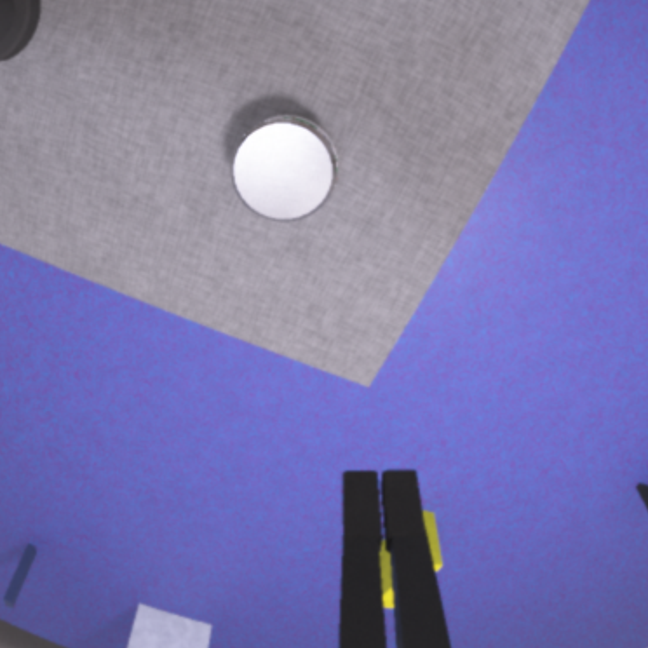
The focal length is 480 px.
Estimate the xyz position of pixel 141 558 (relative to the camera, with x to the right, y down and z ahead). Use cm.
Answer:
(-93.4, 118.2, 212.5)

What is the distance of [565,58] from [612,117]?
211 mm

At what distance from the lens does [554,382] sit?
1.487 m

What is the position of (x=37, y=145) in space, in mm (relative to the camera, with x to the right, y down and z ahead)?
(-273, -170, 381)

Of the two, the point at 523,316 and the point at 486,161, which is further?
the point at 523,316

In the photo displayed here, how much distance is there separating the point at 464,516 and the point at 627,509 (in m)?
0.873

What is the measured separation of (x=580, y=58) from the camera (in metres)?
0.977

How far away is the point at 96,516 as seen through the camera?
1963mm

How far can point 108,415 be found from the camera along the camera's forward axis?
162.3 cm

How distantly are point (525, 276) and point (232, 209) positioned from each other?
1104mm

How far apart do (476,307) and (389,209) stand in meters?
1.024

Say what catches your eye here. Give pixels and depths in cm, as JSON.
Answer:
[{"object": "can", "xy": [284, 168], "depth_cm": 36.0}]

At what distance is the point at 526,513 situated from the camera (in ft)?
6.065

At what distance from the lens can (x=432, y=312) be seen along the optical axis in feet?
4.494

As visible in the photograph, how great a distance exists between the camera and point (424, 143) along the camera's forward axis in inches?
14.90

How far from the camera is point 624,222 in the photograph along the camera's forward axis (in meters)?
1.192

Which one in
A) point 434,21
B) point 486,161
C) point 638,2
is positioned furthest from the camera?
point 638,2
